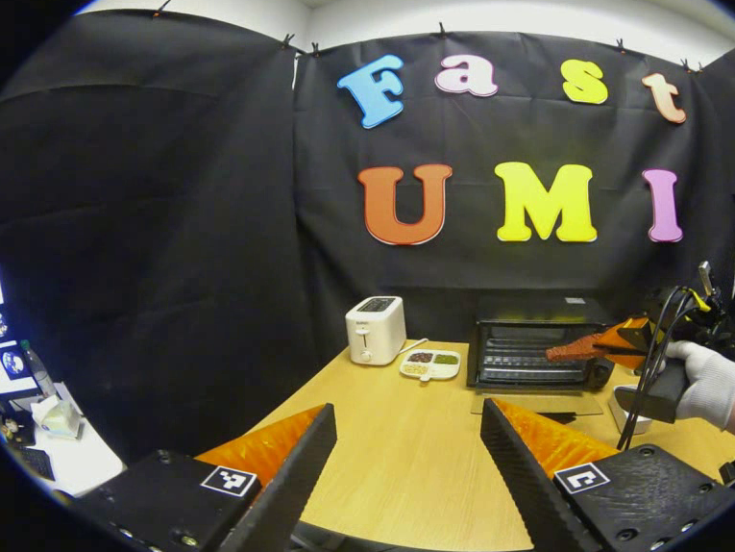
**Question:** Depth estimate for the point at (358, 499), please. Roughly is fine. Tell me briefly.
**Answer:** Maybe 34 cm.

**Question:** nearer the camera? the point at (538, 288) or the point at (572, 306)
Tell me briefly.
**Answer:** I'd say the point at (572, 306).

**Question:** Guess how far the point at (368, 242) is from the lens. Roughly is fine. Tell me briefly.
**Answer:** Somewhere near 103 cm.

**Question:** From where this photo was taken, how far away is the point at (264, 453)? Roughly is fine. Tell me briefly.
**Answer:** Around 10 cm.

